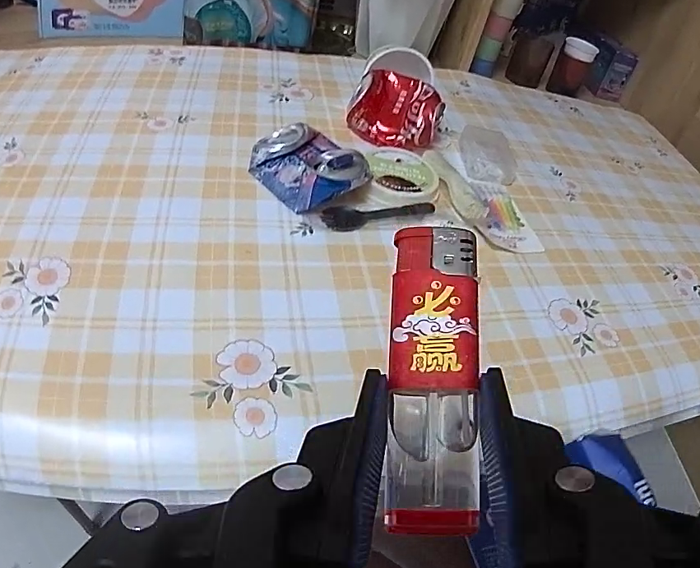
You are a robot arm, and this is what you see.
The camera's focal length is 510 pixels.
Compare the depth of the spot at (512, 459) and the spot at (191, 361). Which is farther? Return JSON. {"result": "spot at (191, 361)"}
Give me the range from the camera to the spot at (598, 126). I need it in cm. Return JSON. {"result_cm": 73.3}
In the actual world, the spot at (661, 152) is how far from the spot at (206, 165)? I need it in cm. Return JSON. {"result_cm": 72.6}
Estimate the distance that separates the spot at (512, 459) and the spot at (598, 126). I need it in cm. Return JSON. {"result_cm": 80.2}
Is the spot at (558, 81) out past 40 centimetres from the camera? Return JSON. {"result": true}
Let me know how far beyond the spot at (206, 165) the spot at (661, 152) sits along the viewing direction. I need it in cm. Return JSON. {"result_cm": 26.7}
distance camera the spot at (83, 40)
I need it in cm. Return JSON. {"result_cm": 67.7}
